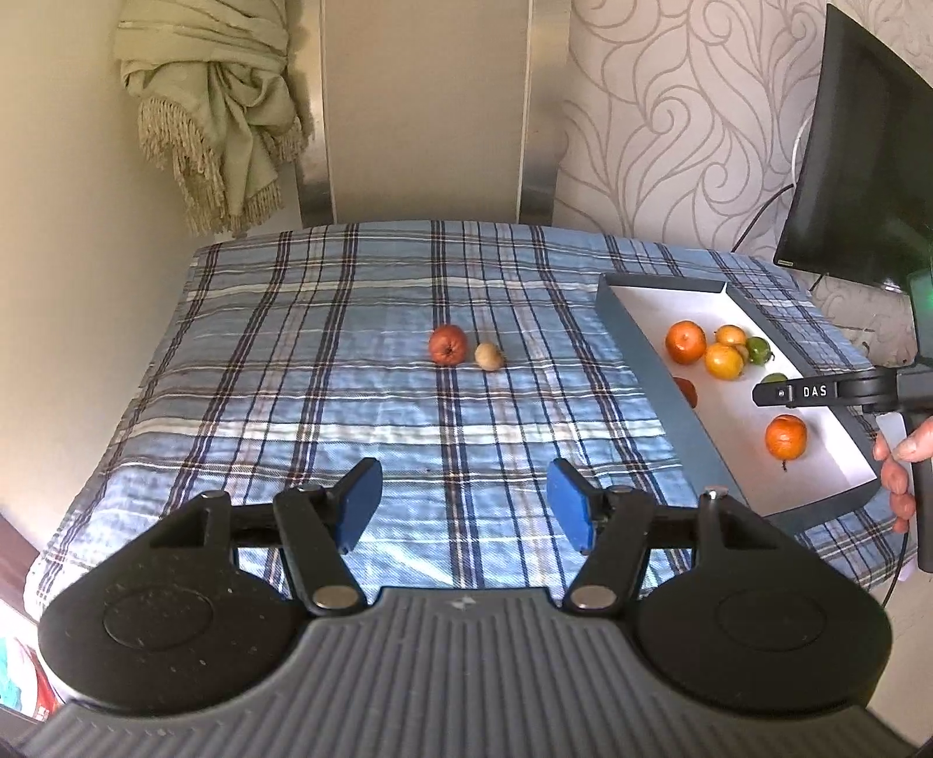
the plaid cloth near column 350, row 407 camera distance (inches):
12.8
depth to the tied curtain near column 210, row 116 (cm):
37.3
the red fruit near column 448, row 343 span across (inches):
1.3
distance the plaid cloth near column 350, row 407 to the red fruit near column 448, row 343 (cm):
9.4
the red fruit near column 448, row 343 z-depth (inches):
14.0
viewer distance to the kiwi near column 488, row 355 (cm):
35.7
